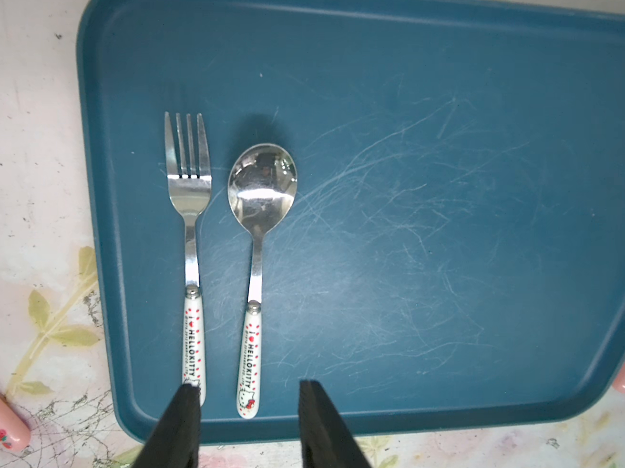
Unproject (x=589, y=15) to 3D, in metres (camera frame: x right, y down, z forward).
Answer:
(0.137, -0.104, 0.189)

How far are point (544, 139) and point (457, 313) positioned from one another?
4.50 inches

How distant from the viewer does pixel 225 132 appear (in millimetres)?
162

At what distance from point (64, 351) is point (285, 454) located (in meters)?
0.187

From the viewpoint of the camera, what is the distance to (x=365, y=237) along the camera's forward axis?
207mm

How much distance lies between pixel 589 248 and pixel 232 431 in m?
0.275

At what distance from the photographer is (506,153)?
0.212 m

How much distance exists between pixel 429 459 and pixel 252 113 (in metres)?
0.316

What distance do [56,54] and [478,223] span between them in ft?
0.831

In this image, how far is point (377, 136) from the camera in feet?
0.611

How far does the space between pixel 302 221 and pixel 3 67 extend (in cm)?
16.9

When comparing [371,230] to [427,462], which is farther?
[427,462]

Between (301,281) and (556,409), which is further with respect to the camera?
(556,409)

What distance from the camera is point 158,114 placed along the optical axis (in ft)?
0.493

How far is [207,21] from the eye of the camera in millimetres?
142

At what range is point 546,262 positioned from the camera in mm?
252

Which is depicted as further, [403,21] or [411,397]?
[411,397]

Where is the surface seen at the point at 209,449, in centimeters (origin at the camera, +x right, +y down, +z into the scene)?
(-8.2, 15.8, 24.6)

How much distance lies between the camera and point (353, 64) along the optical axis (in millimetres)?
170

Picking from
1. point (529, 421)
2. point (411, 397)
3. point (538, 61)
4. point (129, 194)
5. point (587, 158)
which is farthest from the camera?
point (529, 421)

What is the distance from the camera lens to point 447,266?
0.759 ft

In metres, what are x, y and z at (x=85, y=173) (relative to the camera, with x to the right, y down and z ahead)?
(-0.123, -0.031, 0.153)

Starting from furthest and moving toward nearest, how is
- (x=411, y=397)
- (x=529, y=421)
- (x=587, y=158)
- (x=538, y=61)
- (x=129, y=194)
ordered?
(x=529, y=421) → (x=411, y=397) → (x=587, y=158) → (x=538, y=61) → (x=129, y=194)
